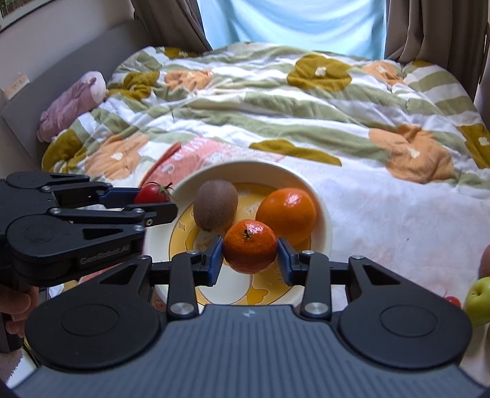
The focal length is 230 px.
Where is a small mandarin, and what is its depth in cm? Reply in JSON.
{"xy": [250, 245], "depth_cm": 12.4}
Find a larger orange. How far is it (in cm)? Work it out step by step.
Position in the image: (286, 214)
Edge pixels: (264, 198), (314, 227)
Span in the image = sqrt((314 - 264)**2 + (227 - 198)**2) = 58 px
Actual span ~ 5.7 cm
Depth = focal length * actual span / span in the image = 230 * 5.7 / 58 = 22.6 cm
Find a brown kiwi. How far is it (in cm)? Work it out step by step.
Position in the image: (216, 204)
Edge pixels: (194, 200), (236, 211)
Span in the image = sqrt((236 - 194)**2 + (211 - 200)**2) = 43 px
Actual span ~ 5.0 cm
Depth = focal length * actual span / span in the image = 230 * 5.0 / 43 = 26.7 cm
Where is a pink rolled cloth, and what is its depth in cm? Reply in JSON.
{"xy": [73, 103], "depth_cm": 73.4}
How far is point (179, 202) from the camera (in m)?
0.279
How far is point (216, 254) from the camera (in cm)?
11.3
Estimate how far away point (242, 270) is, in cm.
12.9
